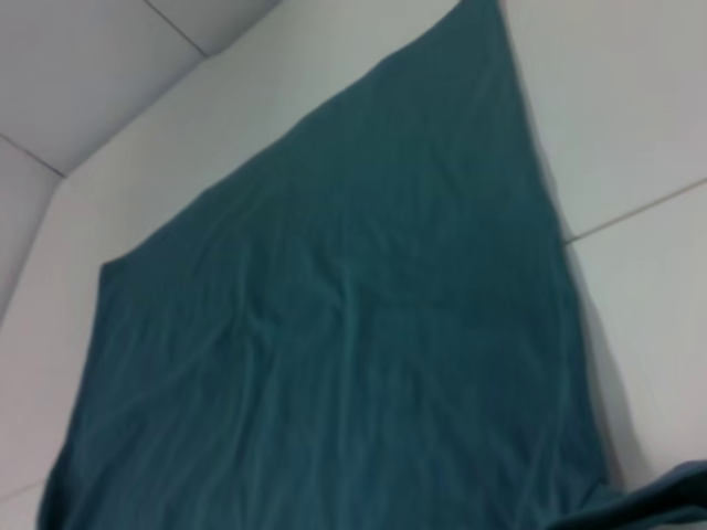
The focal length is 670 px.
depth from camera for the spot at pixel 288,183
A rough figure will do. Say it as you would aloud.
Answer:
six hundred sixteen millimetres
depth from camera for the spot at pixel 111,464
A rough figure will do. Say it as you would aloud.
Answer:
five hundred seventy-one millimetres
depth from camera for the spot at pixel 141,369
A rough figure will do. Say it as you would aloud.
Answer:
six hundred twenty-one millimetres
depth from camera for the spot at pixel 281,80
A rough figure will do. Say it as you would aloud.
Answer:
seven hundred fifty-three millimetres
depth from camera for the spot at pixel 600,226
A rough figure will do. Say it as you would aloud.
Answer:
three hundred sixty-three millimetres
depth from camera for the spot at pixel 128,218
A rough figure will do. Say it as you would aloud.
Answer:
eight hundred fifty-one millimetres
